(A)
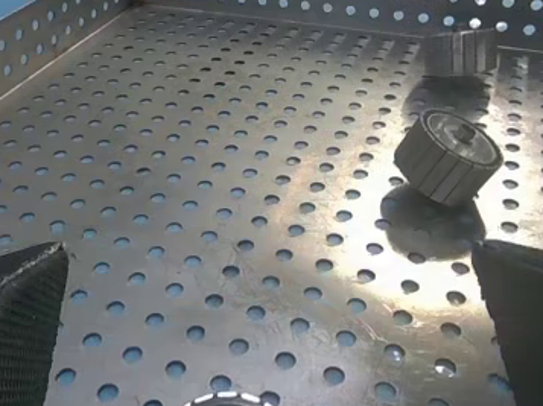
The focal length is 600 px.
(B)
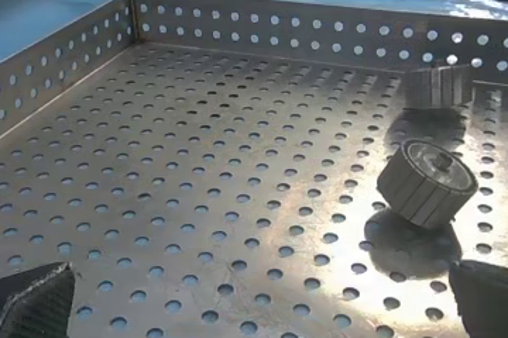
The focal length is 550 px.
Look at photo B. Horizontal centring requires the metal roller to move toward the left.
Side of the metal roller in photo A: right.
